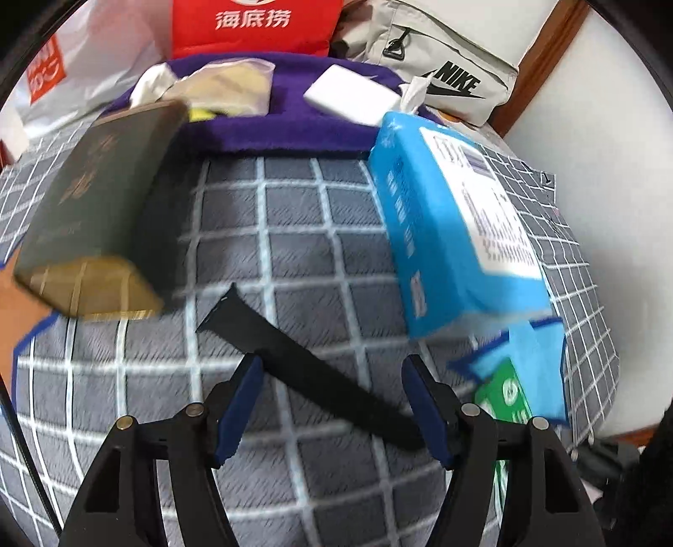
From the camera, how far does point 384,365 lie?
0.13m

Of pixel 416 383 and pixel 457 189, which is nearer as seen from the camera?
pixel 416 383

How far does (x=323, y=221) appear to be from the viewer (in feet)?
0.54

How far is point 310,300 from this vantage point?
0.14m

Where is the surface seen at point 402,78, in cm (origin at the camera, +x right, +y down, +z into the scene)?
(10.5, -31.8, 27.6)

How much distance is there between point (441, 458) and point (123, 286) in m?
0.13

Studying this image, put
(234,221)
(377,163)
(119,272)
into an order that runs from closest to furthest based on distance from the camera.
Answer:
1. (119,272)
2. (234,221)
3. (377,163)

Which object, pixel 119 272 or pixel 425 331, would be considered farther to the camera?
pixel 425 331

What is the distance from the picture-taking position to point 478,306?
0.322 ft

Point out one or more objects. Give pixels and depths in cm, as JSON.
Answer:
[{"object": "white block", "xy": [349, 97], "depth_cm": 18.6}, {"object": "blue tissue pack", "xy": [454, 227], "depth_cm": 11.2}, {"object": "purple felt tray", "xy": [274, 131], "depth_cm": 15.3}, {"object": "black strap", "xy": [303, 370], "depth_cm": 12.2}, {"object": "grey checked bedspread", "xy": [295, 236], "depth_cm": 15.3}]

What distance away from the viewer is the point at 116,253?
63 mm

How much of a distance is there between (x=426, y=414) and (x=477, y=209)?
0.11 meters

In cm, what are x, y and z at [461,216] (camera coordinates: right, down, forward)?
(6.5, -3.8, 11.5)

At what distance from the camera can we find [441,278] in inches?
4.35

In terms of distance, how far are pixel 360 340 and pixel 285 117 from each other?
6.19 inches

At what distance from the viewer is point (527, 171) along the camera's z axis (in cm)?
33.9

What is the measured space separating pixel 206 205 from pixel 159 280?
0.07 meters

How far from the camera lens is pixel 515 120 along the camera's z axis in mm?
435
